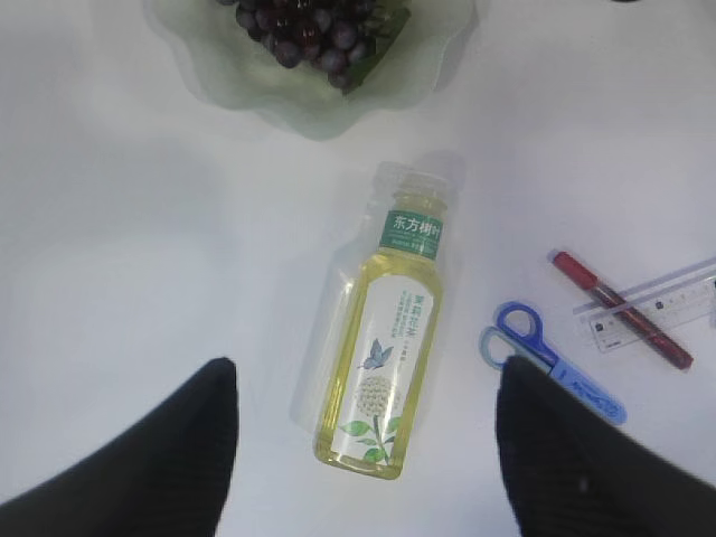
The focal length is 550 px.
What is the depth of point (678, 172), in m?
0.444
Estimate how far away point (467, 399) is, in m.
0.416
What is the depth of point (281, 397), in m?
0.407
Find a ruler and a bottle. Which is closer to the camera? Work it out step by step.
Ruler: pixel (677, 299), depth ≈ 42.3 cm
Bottle: pixel (392, 319), depth ≈ 35.5 cm
Comparison: 35.5 < 42.3
Answer: bottle
